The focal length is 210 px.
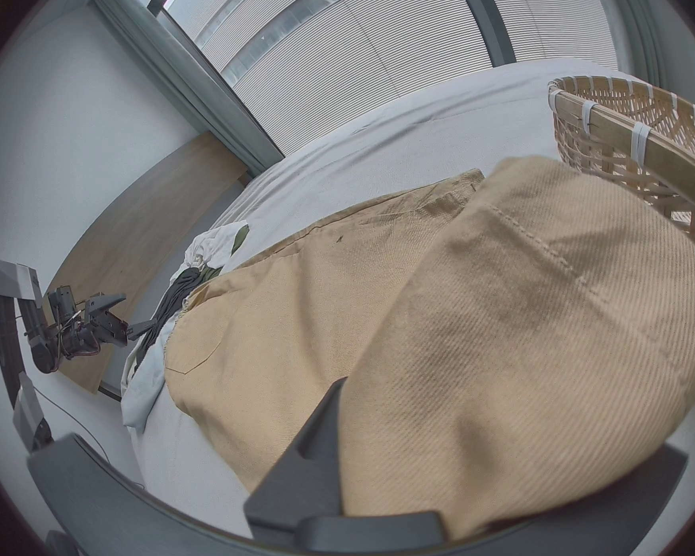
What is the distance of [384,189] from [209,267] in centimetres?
46.5

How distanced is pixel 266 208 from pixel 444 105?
1.671ft

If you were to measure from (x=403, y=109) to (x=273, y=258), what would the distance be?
23.47 inches

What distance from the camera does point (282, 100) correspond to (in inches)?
36.53

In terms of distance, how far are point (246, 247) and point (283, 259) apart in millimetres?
200

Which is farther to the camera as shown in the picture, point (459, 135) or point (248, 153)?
point (248, 153)

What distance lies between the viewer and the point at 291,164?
788mm

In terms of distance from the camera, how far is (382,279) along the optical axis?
164mm

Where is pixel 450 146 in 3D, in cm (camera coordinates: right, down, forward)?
(14.0, -17.9, 23.0)

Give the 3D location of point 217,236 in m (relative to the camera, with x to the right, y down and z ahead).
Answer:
(-0.367, -0.115, 0.518)

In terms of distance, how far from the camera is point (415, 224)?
165 millimetres

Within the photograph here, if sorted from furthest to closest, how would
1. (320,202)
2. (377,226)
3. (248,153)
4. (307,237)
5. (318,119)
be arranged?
(248,153) → (318,119) → (320,202) → (307,237) → (377,226)

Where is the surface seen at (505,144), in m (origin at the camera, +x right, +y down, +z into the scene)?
(0.184, -0.157, 0.174)

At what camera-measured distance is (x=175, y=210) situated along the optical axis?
0.841 meters

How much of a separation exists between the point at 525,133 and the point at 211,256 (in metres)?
0.684

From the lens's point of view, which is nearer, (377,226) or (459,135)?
(377,226)

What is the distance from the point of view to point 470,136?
0.222 metres

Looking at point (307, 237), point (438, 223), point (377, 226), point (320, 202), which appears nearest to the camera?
point (438, 223)

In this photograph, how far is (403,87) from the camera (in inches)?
30.46

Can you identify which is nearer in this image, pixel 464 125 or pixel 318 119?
pixel 464 125

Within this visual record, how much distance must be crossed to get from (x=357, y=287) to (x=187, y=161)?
53.28 inches

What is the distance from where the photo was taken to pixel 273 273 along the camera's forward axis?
0.864 ft

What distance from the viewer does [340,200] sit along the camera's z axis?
0.294 meters
